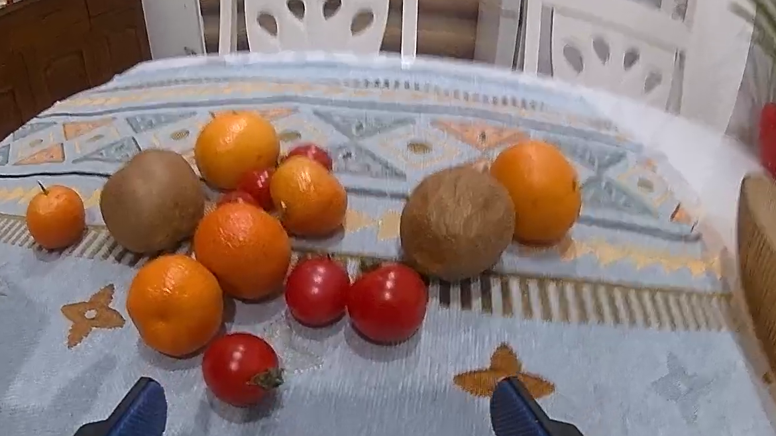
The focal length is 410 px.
With y measured downward from the top of the image, whose center has the higher y number, the brown kiwi located at <457, 220> or the small orange located at <173, 304>?
A) the brown kiwi
B) the small orange
B
Which horizontal direction in the image must a gripper holding the small orange located at <173, 304> go to deliver it to the cherry tomato located at <387, 298>, right or left?
A) left
B) right
B
From the camera's angle, does the small orange located at <173, 304> head right if it's pushed away from the brown kiwi located at <457, 220>?
A) no
B) yes
A
